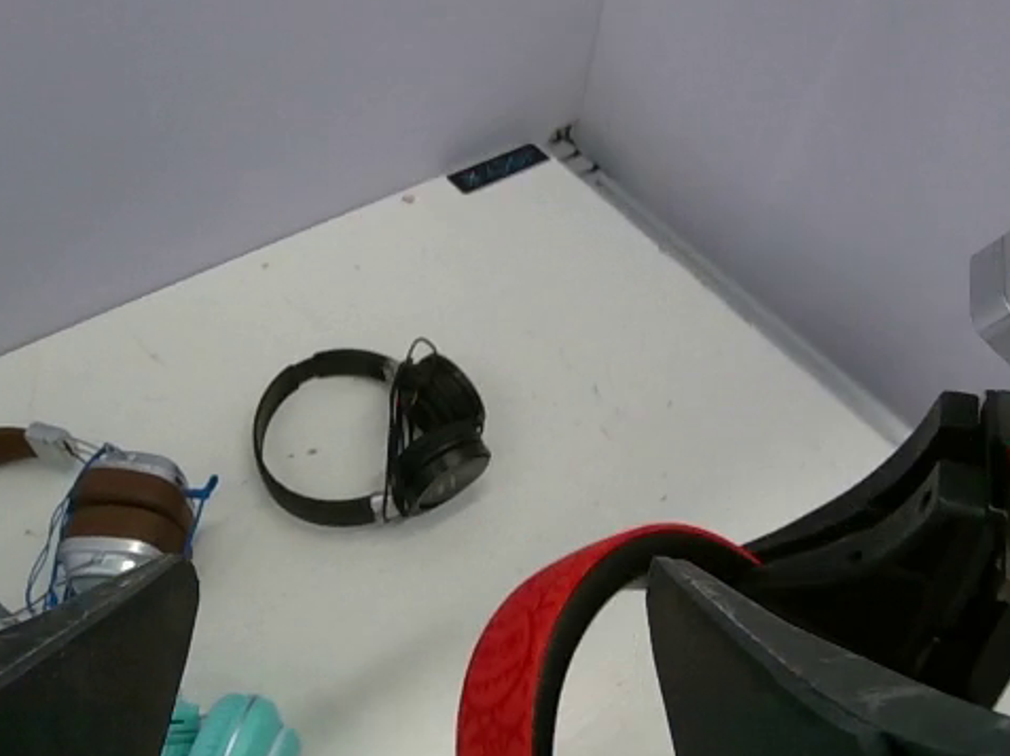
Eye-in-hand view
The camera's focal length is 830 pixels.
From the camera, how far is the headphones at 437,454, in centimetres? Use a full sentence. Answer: From the viewpoint of this photo, the headphones at 437,454 is 56.3 centimetres away.
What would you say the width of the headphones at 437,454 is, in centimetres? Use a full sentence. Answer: The real-world width of the headphones at 437,454 is close to 17.8 centimetres.
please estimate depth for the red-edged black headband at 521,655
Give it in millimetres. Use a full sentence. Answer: From the viewpoint of this photo, the red-edged black headband at 521,655 is 240 millimetres away.
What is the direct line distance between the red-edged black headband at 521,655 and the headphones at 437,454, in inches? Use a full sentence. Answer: The distance separating the red-edged black headband at 521,655 and the headphones at 437,454 is roughly 13.0 inches.
